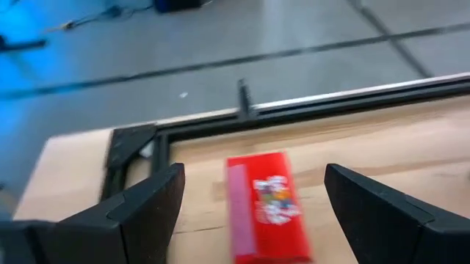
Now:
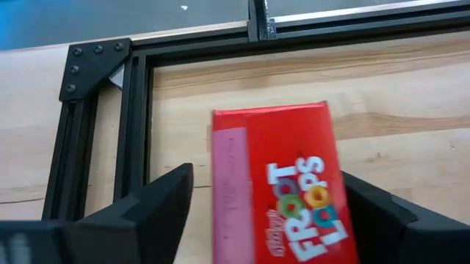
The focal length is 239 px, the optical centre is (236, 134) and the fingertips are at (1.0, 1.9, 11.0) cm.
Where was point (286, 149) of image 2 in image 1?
[265, 173]
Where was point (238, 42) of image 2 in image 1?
[232, 123]
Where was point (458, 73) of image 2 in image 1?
[389, 136]
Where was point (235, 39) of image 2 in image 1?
[229, 120]
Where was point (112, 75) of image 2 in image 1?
[142, 149]
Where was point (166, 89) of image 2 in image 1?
[180, 158]
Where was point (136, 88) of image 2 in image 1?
[159, 157]
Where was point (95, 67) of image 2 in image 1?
[130, 144]
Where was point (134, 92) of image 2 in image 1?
[158, 160]
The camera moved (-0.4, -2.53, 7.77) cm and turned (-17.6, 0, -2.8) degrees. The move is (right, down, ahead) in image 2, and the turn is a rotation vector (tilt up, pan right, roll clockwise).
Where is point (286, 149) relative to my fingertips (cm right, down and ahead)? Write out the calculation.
In image 1: (265, 173)
Lens distortion: small
With the camera's turn undone = (265, 173) rotated by (17.6, 0, 2.8) degrees = (265, 100)
Shift in y = 100 - 149 = -49 px
Pixels from centre = 100 - 134 = -34 px
Depth = (focal length · move down - pixels from centre · move ahead) / shift = (239 · (-2.53) - (-34) · 7.77) / (-49) = (-604.67 - (-264.18)) / (-49) = -340.49 / (-49) = 6.9 cm
Right of the camera = (x - centre x) · depth / focal length = (286 - 236) · 6.9 / 239 = 1.4 cm
Down from the camera = (y - centre y) · depth / focal length = (149 - 134) · 6.9 / 239 = 0.4 cm
Offset = (right, down, depth) - fingertips = (1.4, 0.4, 6.9) - (1.0, 1.9, 11.0) = (0.4, -1.5, -4.1) cm
Between the fingers? no
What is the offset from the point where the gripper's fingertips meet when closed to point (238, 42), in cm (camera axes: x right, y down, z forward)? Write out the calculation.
In image 1: (232, 123)
Lens distortion: small
With the camera's turn undone = (232, 123) rotated by (17.6, 0, 2.8) degrees = (234, 46)
Shift in x = 234 - 238 = -4 px, too small to triangulate
Depth ≈ 22.7 cm
Right of the camera = (x - centre x) · depth / focal length = (238 - 236) · 22.7 / 239 = 0.2 cm
Down from the camera = (y - centre y) · depth / focal length = (42 - 134) · 22.7 / 239 = -8.7 cm
Offset = (right, down, depth) - fingertips = (0.2, -8.7, 22.7) - (1.0, 1.9, 11.0) = (-0.8, -10.6, 11.7) cm
Between the fingers? no
